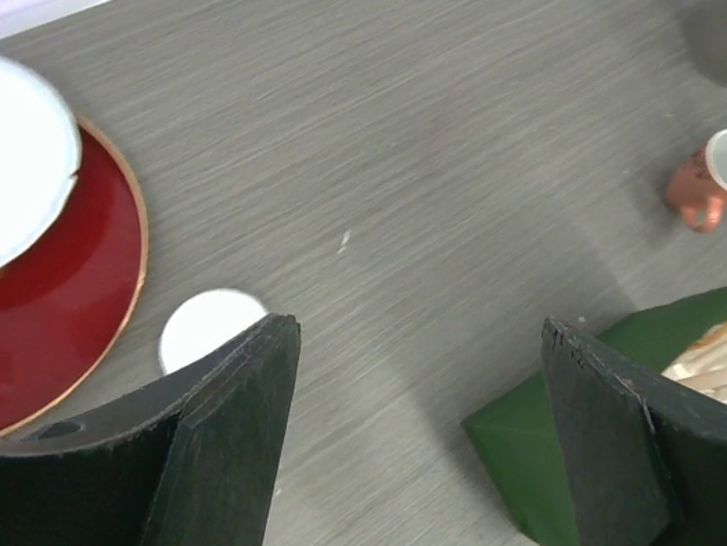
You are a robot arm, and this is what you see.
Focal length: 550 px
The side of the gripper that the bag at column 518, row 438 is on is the right.
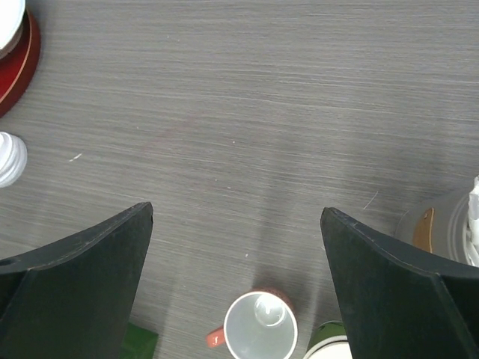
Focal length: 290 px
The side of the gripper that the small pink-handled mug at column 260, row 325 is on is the right.
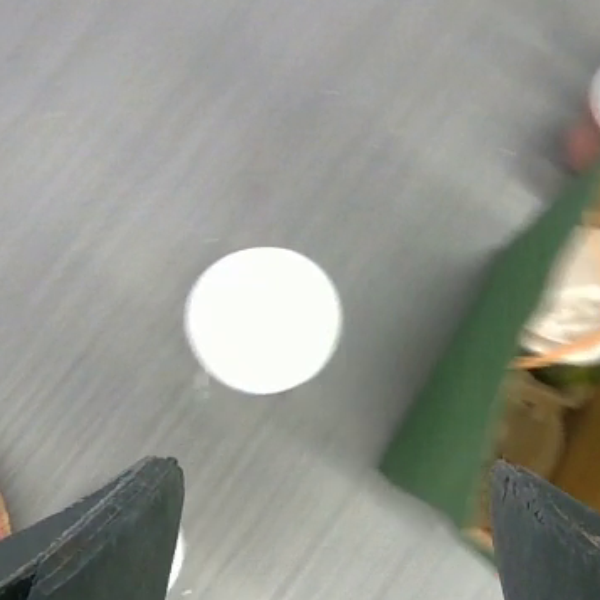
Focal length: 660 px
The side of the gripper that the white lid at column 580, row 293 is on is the right.
